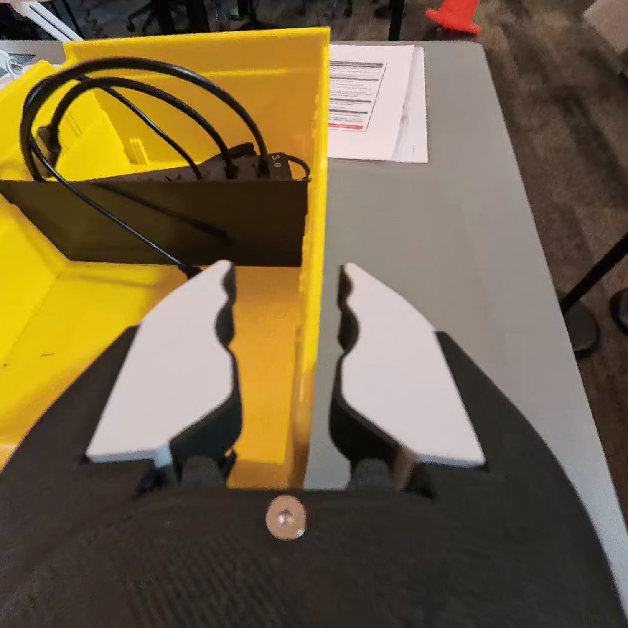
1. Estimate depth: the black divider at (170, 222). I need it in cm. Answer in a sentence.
I'd estimate 20.4 centimetres.
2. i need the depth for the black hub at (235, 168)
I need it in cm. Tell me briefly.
21.2 centimetres from the camera.
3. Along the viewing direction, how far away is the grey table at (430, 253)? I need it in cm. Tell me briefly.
About 25.2 centimetres.
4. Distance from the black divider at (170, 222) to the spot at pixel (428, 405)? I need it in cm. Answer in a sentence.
That's roughly 18.9 centimetres.
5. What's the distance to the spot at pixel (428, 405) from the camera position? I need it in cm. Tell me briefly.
Depth: 7.7 centimetres.
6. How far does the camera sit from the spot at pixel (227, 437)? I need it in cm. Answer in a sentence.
Its depth is about 7.7 centimetres.
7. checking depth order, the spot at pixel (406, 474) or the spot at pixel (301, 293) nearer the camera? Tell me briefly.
The spot at pixel (406, 474), I think.
